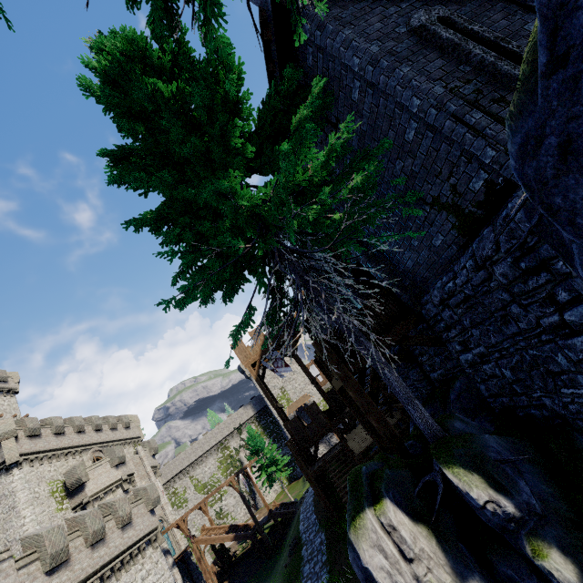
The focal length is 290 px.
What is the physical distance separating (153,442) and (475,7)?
46016mm

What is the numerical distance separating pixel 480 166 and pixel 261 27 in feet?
37.7

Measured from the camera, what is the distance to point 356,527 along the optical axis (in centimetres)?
462

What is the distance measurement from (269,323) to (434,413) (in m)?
6.91

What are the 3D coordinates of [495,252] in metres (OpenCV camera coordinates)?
(3.39, -0.64, 4.85)

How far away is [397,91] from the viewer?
503 cm

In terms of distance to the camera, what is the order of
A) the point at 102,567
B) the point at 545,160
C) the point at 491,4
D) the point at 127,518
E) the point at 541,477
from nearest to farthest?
the point at 545,160 → the point at 541,477 → the point at 491,4 → the point at 102,567 → the point at 127,518

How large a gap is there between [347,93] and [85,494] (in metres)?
38.3

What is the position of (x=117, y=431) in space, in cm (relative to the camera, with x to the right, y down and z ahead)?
(-2375, 1904, 3969)

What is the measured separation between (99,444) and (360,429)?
33.8 meters

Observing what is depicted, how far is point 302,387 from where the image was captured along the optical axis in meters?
56.5

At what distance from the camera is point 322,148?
8125mm

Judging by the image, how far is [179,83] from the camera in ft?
20.7

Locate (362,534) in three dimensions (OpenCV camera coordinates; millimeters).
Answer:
(1097, 3774, 4531)

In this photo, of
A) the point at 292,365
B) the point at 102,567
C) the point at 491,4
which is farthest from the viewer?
the point at 292,365

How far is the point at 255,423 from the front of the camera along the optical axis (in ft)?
189

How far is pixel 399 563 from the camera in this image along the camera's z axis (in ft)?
13.8

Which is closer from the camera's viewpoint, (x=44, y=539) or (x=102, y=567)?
(x=44, y=539)

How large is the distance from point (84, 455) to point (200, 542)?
53.0 ft

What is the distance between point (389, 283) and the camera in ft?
28.4

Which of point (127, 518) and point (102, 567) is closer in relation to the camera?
point (102, 567)

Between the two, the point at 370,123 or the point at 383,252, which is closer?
the point at 370,123

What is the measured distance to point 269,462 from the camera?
1446 inches
